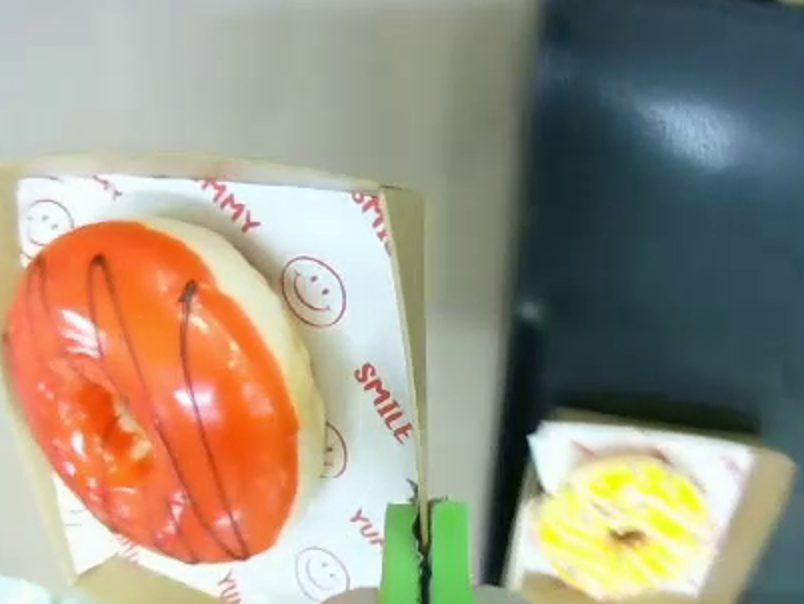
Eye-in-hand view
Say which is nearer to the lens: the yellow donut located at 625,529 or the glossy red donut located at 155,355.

The glossy red donut

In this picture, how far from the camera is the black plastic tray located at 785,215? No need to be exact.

0.31 m

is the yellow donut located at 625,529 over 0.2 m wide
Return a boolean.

False

